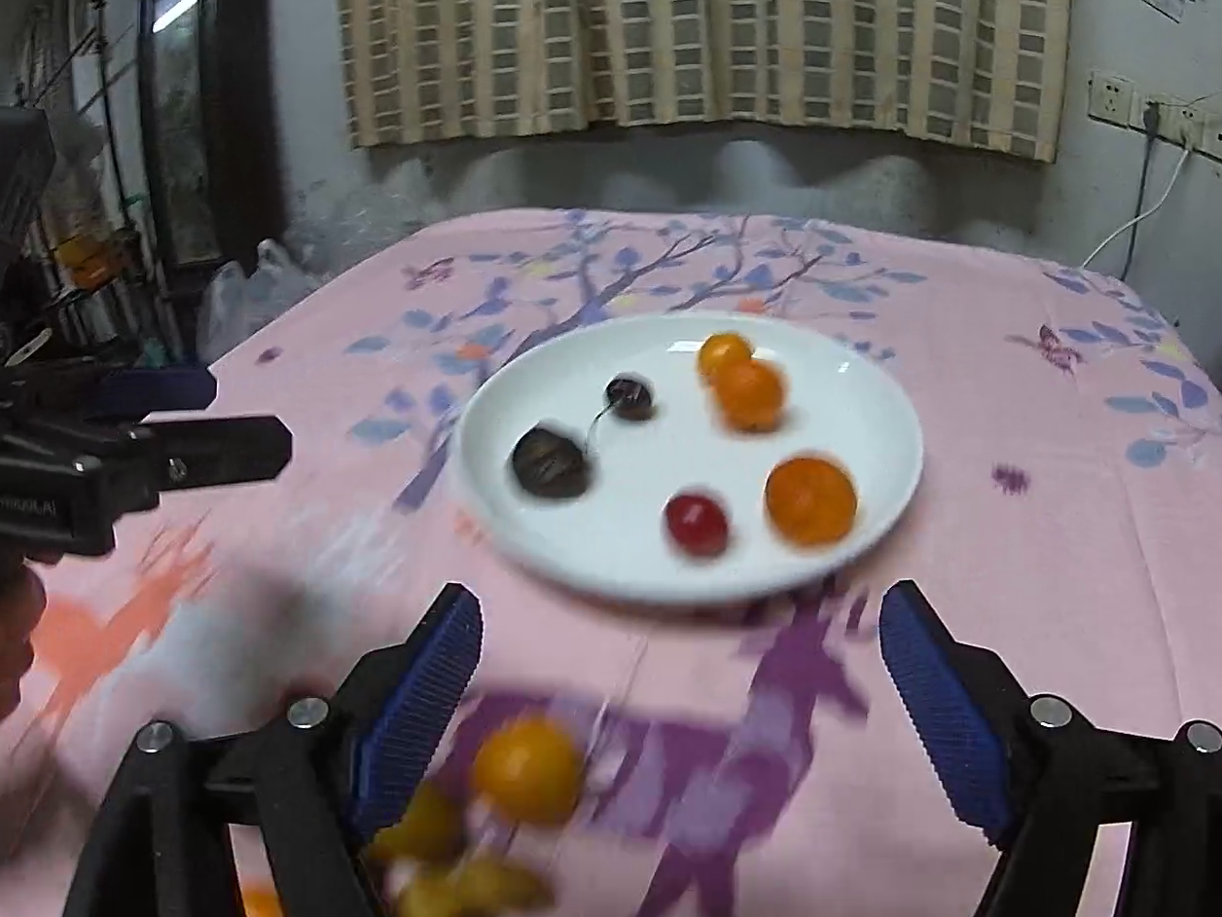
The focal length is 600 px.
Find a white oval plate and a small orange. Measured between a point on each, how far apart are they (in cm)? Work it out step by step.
White oval plate: pixel (606, 543), depth ≈ 28.6 cm
Small orange: pixel (811, 499), depth ≈ 26.1 cm
Difference in the image plane ≈ 9.7 cm
Depth difference = 28.6 − 26.1 = 2.5 cm
Straight-line distance = √(difference in the image plane² + depth difference²) = √(9.7² + 2.5²) = 10.0 cm
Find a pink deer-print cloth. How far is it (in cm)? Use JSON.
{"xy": [768, 860], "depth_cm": 16.3}
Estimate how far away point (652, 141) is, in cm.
103.9
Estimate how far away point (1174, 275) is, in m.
0.828
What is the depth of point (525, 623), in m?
0.251
